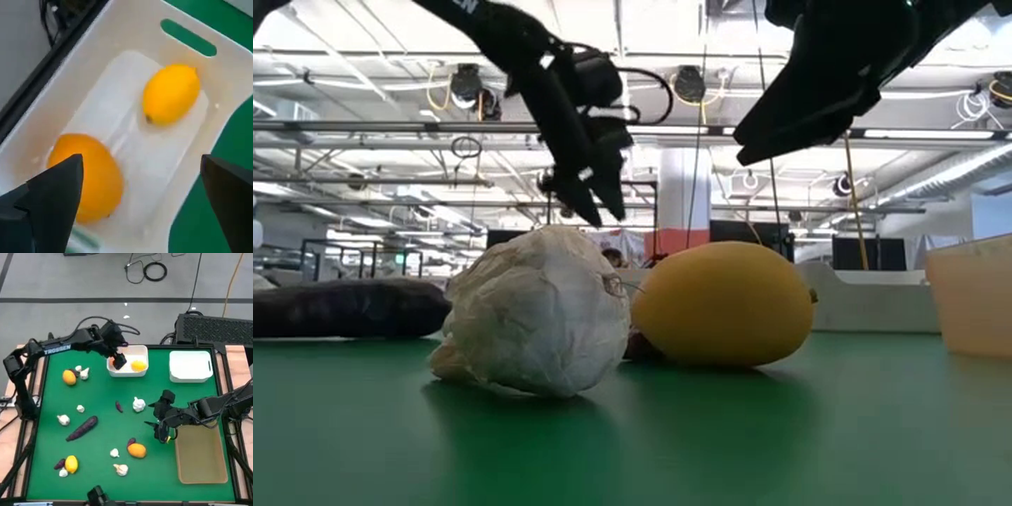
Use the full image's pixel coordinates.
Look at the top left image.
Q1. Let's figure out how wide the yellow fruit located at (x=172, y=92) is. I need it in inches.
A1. 2.5 inches

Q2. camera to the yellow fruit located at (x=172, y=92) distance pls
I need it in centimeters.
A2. 21.3 centimeters

